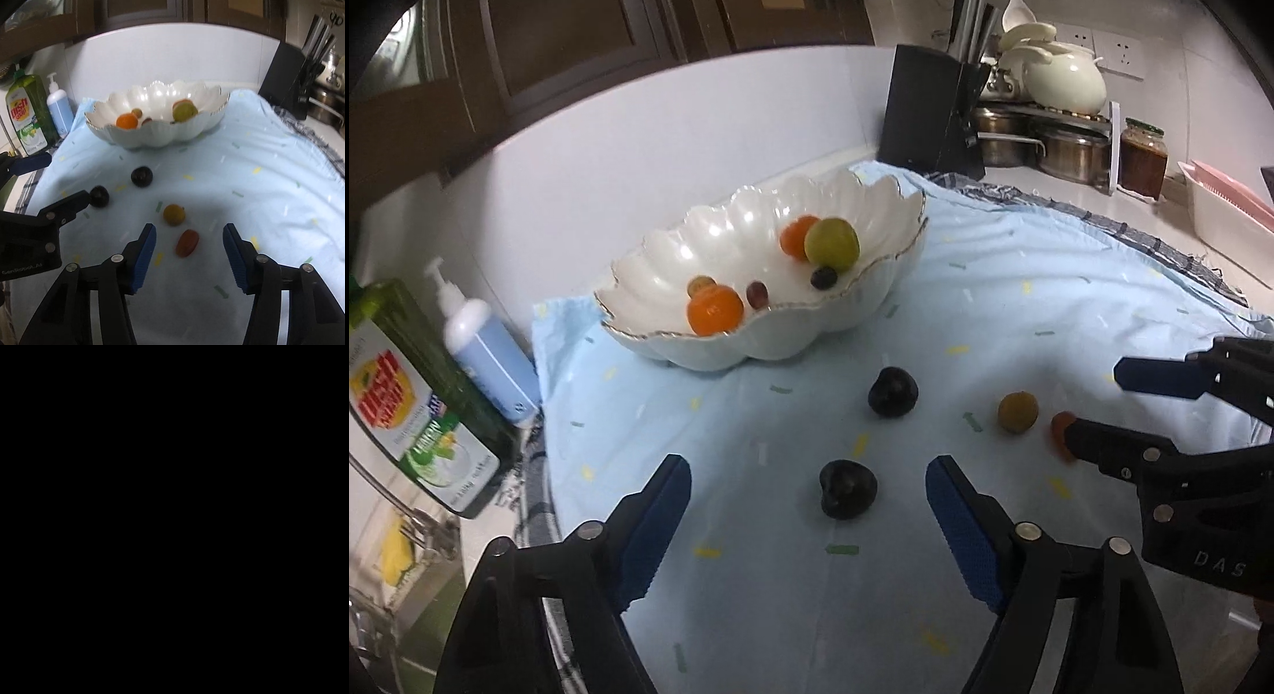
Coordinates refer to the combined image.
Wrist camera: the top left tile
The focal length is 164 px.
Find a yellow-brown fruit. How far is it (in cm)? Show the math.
Position in the image: (174, 214)
Opposite edges: (174, 203), (174, 226)
Size in pixels = 226 - 203 = 23 px
True size ≈ 2.3 cm
Depth = focal length × true size / size in pixels = 164 × 2.3 / 23 = 16.4 cm
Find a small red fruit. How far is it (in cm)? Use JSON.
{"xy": [187, 243], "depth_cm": 14.6}
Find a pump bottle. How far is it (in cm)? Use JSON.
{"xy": [59, 109], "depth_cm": 28.1}
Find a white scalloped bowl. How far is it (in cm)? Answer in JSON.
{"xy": [160, 135], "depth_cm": 21.4}
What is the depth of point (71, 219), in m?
0.10
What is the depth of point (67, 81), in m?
0.29
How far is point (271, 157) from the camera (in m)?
0.25
